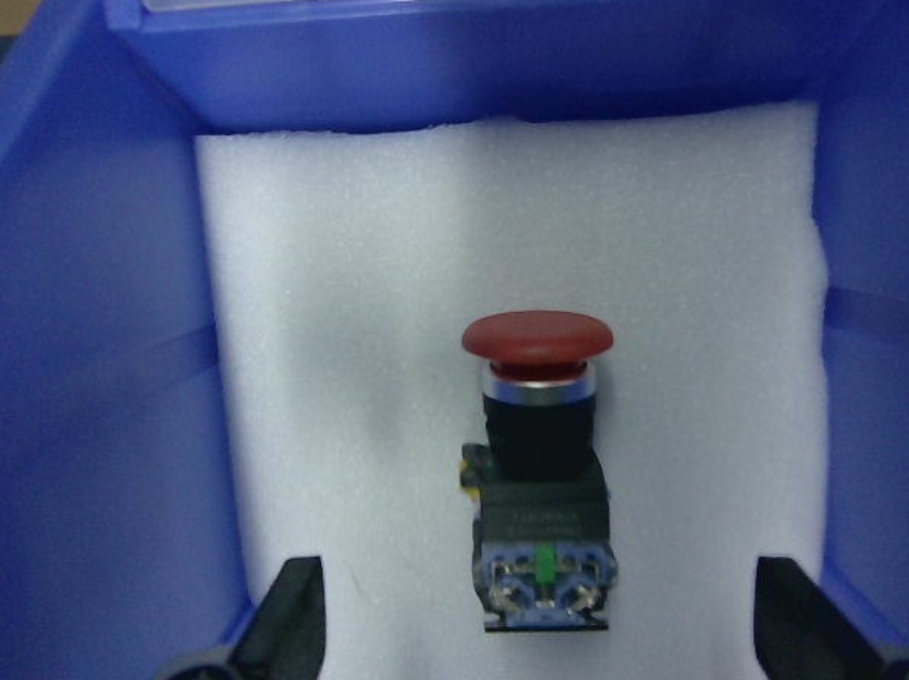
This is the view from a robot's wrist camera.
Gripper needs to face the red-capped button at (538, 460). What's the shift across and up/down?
Left by 0.0 inches; up by 0.8 inches.
